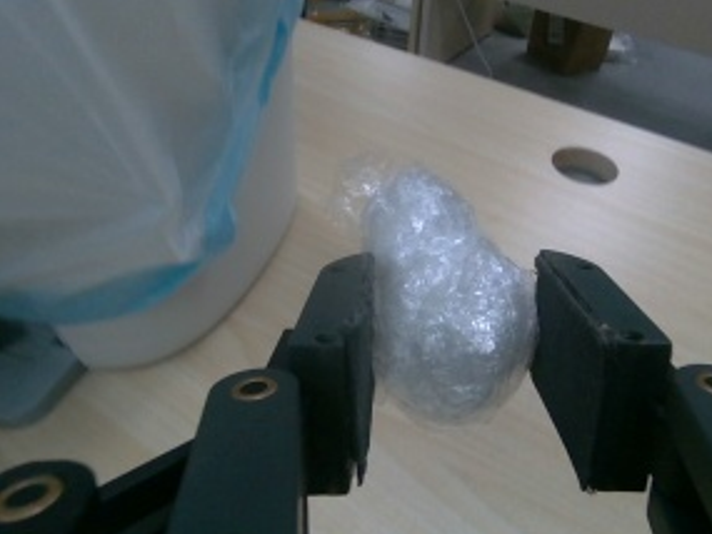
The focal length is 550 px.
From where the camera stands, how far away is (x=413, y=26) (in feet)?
5.46

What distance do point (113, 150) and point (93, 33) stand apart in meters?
0.03

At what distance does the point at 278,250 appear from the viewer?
317 mm

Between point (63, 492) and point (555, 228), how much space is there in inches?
12.69

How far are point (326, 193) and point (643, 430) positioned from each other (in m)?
0.30

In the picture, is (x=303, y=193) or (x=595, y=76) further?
(x=595, y=76)

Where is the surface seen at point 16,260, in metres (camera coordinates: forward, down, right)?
(0.191, -0.002, -0.112)

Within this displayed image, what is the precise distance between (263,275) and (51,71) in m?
0.17

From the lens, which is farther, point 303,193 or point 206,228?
point 303,193

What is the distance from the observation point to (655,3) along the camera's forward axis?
4.059ft

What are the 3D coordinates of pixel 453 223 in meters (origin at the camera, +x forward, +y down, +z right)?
(0.109, -0.009, 0.020)

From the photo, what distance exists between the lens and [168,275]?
21.4 cm

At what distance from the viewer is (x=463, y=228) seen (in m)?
0.11

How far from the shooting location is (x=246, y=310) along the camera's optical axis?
287mm

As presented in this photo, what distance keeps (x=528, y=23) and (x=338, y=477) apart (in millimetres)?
2196

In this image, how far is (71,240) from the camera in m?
0.19

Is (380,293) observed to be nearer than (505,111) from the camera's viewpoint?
Yes

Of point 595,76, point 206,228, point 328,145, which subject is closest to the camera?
point 206,228

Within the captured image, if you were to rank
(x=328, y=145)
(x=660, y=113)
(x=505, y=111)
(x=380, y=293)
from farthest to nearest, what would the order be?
(x=660, y=113), (x=505, y=111), (x=328, y=145), (x=380, y=293)

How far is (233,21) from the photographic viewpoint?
0.631 ft

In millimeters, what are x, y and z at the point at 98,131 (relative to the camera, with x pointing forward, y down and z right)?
(158, -38, -71)

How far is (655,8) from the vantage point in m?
1.24

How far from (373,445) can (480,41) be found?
6.528ft
